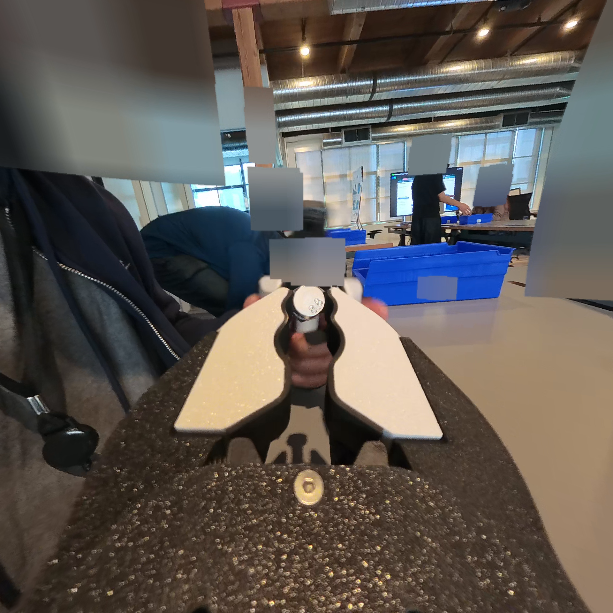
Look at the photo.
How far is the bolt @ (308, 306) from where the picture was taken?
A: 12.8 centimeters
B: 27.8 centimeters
A
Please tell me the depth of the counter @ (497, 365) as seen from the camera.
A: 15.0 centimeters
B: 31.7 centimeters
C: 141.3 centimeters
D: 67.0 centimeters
B
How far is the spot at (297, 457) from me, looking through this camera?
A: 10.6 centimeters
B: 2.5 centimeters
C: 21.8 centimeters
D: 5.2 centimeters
C
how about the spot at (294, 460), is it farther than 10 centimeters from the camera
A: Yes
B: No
A
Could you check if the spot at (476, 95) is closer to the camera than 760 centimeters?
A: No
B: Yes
B
